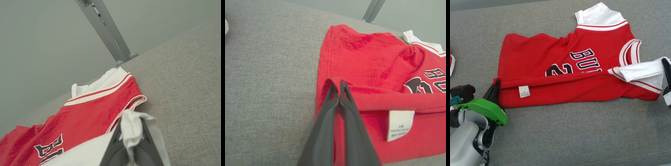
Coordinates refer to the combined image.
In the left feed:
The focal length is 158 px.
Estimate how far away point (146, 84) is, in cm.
27.1
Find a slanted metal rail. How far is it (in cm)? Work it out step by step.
Position in the image: (103, 28)
Opposite edges: (95, 30), (112, 18)
Size in pixels = sqrt((112 - 95)^2 + (30 - 18)^2) = 21 px
Physical size: about 7.7 cm
Depth = focal length * physical size / size in pixels = 158 * 7.7 / 21 = 57.9 cm
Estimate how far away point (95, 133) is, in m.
0.233
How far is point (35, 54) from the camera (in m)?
0.649
